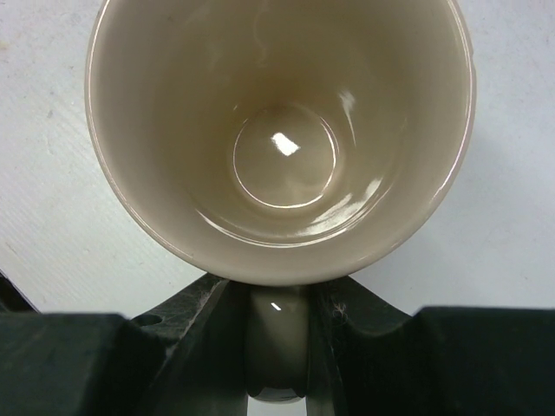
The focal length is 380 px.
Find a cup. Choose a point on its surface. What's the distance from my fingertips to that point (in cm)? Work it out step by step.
Where the fingertips would meet: pixel (276, 253), depth: about 14.9 cm
Cup: pixel (280, 108), depth: about 16.9 cm
Forward = object depth - fingertip depth = 16.9 - 14.9 = 2.0 cm
Right of the fingertips: about 0.1 cm
Down from the fingertips: about -6.3 cm
Distance = sqrt(forward^2 + right^2 + down^2) = sqrt(2.0^2 + 0.1^2 + (-6.3)^2) = 6.6 cm
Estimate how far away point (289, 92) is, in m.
0.159
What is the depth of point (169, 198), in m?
0.107
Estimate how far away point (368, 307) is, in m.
0.084
